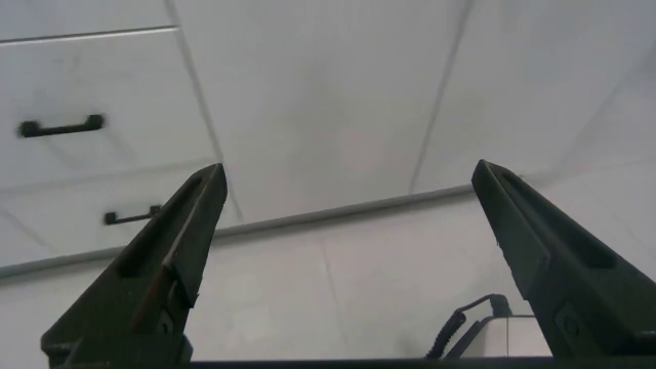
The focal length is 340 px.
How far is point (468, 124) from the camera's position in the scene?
649 millimetres

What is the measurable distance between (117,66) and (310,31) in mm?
250

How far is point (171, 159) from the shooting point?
556mm

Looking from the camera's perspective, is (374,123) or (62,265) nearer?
(374,123)

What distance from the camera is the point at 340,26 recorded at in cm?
44.2

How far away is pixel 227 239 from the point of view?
0.832 meters

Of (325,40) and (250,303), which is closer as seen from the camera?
(325,40)

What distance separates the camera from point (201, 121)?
0.510m

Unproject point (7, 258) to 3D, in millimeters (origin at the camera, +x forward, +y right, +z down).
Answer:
(687, -674, 145)

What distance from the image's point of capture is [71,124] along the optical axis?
1.545 feet

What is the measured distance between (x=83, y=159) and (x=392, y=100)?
0.506m

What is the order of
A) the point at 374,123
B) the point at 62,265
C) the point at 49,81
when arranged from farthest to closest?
1. the point at 62,265
2. the point at 374,123
3. the point at 49,81

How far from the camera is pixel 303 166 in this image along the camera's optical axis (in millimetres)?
636

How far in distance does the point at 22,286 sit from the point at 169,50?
2.331 feet

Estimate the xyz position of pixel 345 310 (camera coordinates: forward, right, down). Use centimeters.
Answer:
(73.7, 3.3, 26.6)

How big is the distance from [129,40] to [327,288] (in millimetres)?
595

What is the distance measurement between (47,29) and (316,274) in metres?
0.629

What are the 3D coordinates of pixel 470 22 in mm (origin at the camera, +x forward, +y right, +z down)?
(482, 202, -242)

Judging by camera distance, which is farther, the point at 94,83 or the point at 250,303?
the point at 250,303

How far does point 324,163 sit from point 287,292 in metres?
0.315

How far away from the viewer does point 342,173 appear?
0.678 meters

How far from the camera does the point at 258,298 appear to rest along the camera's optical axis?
29.27 inches

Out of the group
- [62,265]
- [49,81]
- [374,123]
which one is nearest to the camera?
[49,81]
